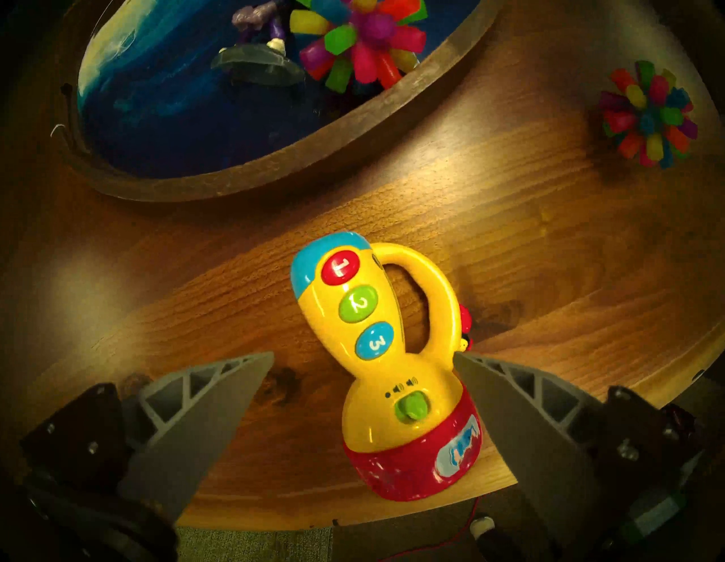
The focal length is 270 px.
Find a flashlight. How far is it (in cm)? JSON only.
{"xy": [376, 353], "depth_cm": 14.2}
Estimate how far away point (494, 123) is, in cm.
17.2
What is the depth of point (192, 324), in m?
0.210
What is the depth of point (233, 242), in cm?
19.9
